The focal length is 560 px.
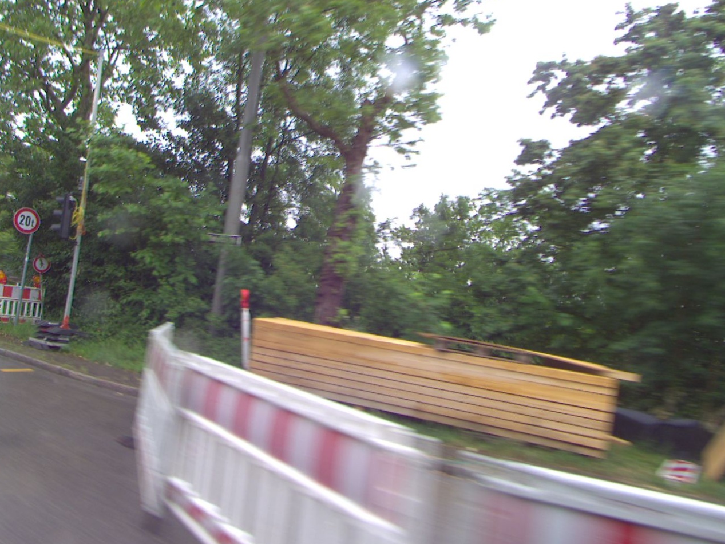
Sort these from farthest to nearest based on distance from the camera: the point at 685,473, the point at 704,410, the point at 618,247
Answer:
the point at 618,247 → the point at 704,410 → the point at 685,473

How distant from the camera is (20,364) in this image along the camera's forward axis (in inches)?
359

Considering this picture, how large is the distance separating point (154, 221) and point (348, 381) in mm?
5949

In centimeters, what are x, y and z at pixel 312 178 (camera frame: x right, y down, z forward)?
(-149, -262, 1660)

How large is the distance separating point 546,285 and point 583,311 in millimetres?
2374

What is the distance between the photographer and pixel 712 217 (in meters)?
8.26

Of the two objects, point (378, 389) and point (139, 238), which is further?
point (139, 238)

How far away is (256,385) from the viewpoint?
338 inches

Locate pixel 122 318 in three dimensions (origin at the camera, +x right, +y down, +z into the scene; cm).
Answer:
(-525, 98, 1189)

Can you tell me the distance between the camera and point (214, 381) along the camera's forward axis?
9388 millimetres

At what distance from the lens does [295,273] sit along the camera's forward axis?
34.7ft

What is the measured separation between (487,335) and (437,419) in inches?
144

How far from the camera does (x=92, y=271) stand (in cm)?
1233

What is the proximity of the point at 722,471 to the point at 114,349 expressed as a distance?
31.9ft

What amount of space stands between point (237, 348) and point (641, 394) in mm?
7090

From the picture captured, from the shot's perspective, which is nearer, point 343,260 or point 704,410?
point 704,410

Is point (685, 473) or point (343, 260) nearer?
point (685, 473)

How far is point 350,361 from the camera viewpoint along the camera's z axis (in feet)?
26.9

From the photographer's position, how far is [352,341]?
8171mm

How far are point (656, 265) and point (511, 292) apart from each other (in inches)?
120

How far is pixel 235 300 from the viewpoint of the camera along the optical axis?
419 inches

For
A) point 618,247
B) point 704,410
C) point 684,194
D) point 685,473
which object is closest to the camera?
point 685,473

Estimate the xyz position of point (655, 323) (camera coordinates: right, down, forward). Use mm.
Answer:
(5092, 887, 10357)
